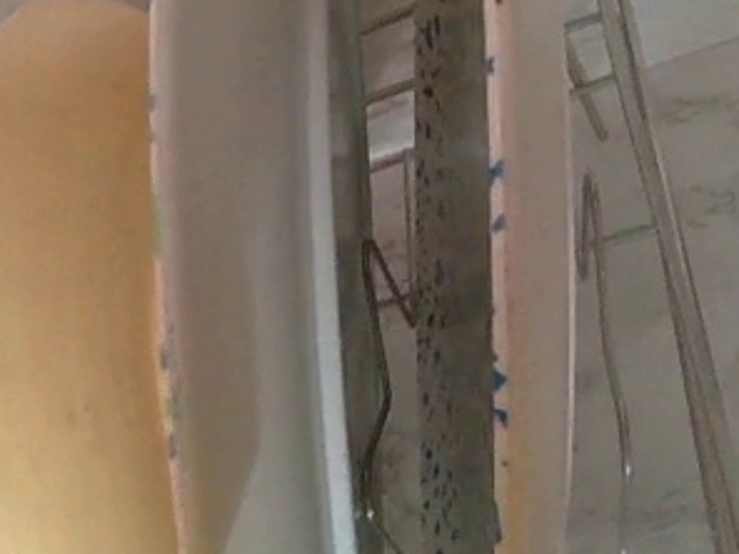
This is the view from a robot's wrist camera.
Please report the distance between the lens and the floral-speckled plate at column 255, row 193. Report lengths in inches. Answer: 4.3
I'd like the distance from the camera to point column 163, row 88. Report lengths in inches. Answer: 3.8
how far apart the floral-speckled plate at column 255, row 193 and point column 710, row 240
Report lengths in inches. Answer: 9.6
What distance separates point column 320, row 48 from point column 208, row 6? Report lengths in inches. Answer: 1.0
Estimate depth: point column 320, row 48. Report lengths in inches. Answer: 5.0
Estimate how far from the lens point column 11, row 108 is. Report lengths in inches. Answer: 7.5
